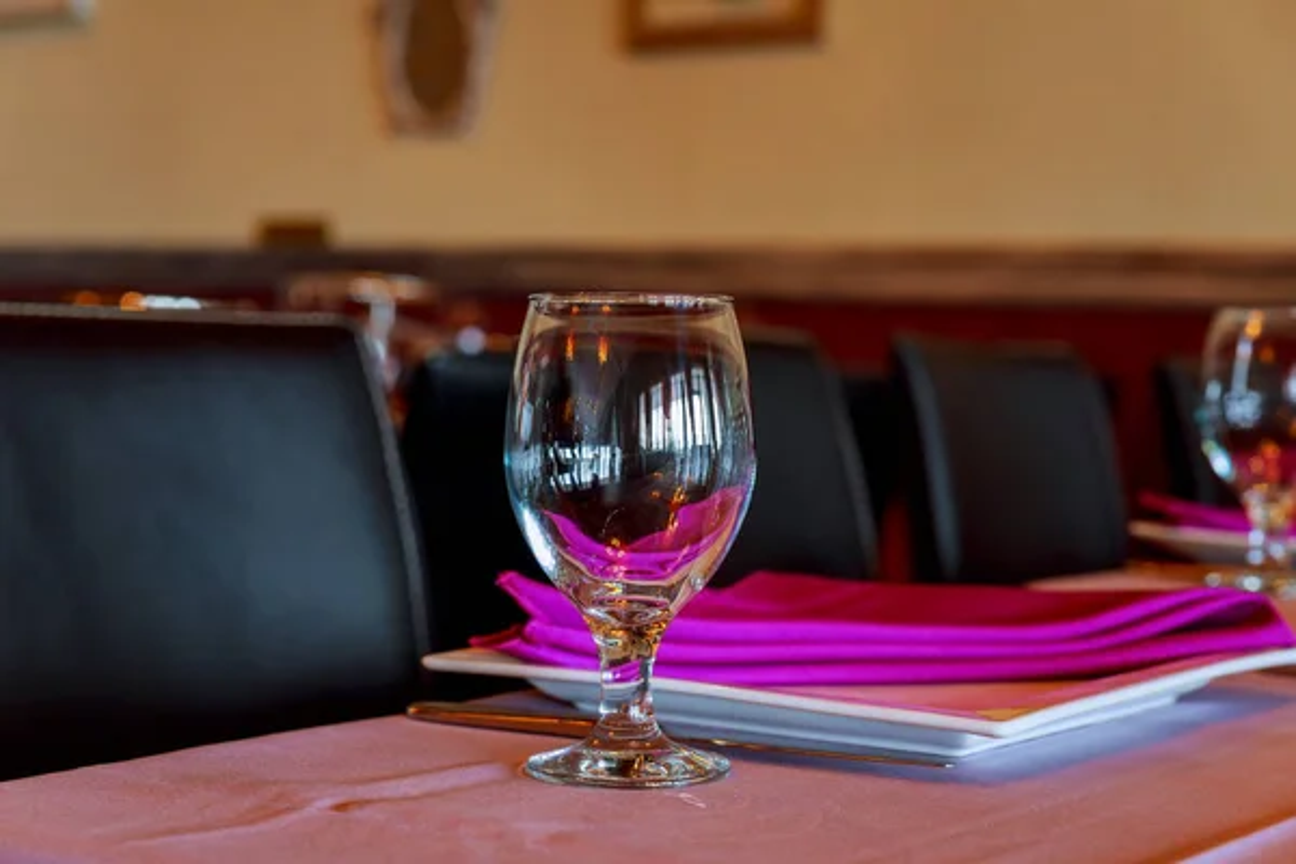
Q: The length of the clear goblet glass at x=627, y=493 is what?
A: 16 cm
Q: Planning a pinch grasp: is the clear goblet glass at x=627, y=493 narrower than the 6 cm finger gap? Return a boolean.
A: false
